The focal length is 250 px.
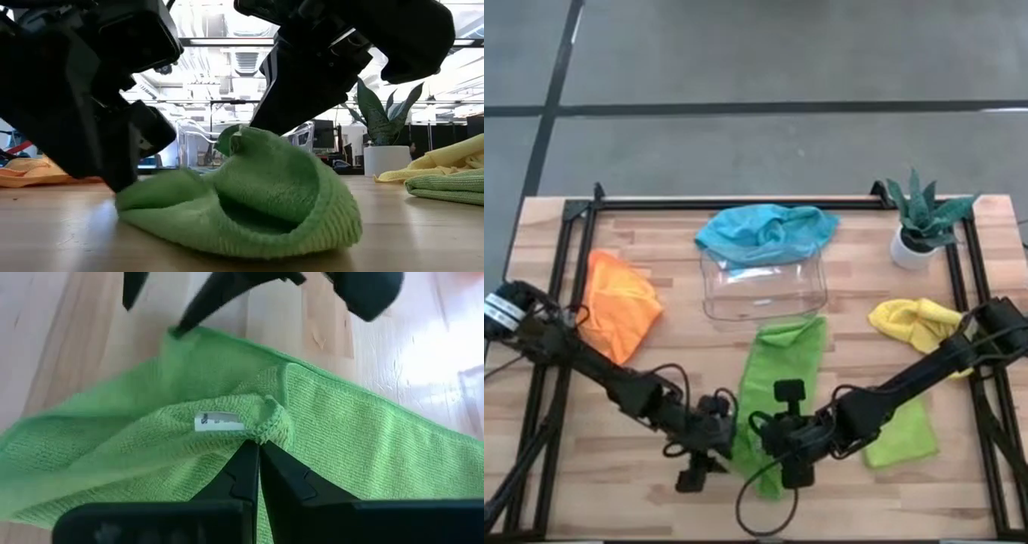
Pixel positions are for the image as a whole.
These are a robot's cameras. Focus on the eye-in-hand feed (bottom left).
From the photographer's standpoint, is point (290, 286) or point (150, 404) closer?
point (150, 404)

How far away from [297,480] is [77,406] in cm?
13.2

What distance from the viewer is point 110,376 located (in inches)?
6.03

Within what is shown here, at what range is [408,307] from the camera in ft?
0.722

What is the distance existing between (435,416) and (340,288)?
5.66 inches

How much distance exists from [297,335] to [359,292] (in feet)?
0.235

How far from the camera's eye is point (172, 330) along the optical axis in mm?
165

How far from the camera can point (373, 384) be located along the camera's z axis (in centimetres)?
18.9

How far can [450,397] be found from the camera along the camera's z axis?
0.200 meters

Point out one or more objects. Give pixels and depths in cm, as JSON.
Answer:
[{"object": "green towel", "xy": [332, 429], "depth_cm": 16.4}]

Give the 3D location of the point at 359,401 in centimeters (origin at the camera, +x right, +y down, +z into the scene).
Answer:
(8.2, -0.5, 17.2)

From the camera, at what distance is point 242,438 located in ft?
0.371

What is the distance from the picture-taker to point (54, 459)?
5.10 inches

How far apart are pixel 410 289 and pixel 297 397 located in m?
0.173

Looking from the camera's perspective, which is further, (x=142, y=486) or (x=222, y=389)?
(x=222, y=389)

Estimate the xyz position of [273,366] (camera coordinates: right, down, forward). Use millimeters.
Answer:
(21, -29, 166)

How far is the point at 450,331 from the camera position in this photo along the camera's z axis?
22.2 cm

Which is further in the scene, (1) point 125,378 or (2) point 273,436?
(1) point 125,378
